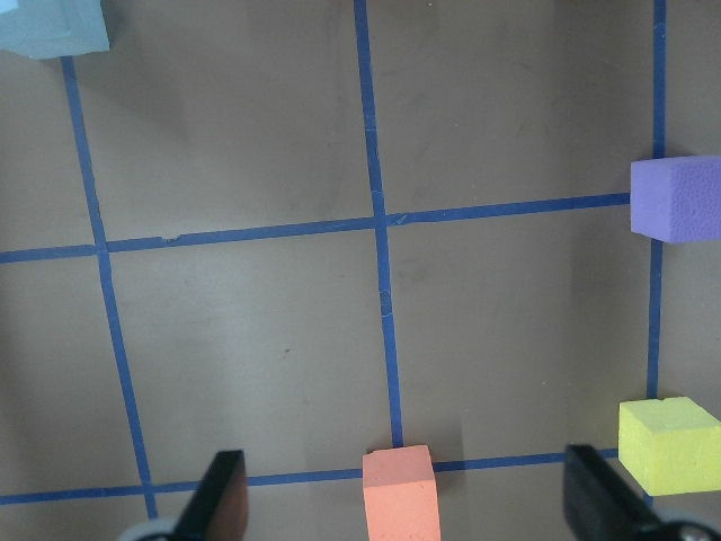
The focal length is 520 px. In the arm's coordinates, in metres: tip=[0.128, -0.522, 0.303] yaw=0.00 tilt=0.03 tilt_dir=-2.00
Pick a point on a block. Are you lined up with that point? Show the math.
Block: pixel (669, 438)
Going straight down, the gripper lands at: (382, 286)
Gap right in the image ≈ 0.230 m
Gap up in the image ≈ -0.123 m
Image right, in the arm's axes = (cos(yaw), sin(yaw)) = (cos(0.00), sin(0.00)) = (1.000, 0.000)
Image up, in the arm's axes = (-sin(yaw), cos(yaw)) = (0.000, 1.000)
Move = gap right × image right + gap up × image up = 0.230 × (1.000, 0.000) + (-0.123) × (0.000, 1.000) = (0.230, -0.123) m
Target = tip + move = (0.128, -0.522) + (0.230, -0.123) = (0.358, -0.645) m
Distance to move = √(0.230² + (-0.123)²) = 0.261 m
Lined up (within 0.02 m)? 0.261 ≥ 0.02, so no
